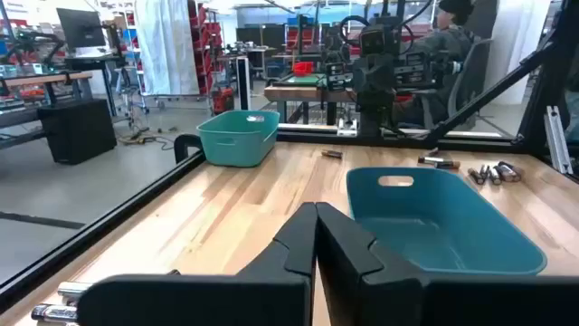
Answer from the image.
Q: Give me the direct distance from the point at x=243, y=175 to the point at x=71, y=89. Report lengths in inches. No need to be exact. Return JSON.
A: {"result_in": 146}
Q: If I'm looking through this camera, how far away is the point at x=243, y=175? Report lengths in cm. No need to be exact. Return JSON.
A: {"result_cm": 58}
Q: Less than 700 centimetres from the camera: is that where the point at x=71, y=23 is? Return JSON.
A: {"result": true}
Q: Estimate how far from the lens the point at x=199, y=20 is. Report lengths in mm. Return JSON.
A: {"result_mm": 4427}
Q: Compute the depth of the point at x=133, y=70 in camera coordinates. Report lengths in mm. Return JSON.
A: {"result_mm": 4708}
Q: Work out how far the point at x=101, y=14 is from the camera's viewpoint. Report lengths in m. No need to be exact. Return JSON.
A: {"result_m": 4.20}
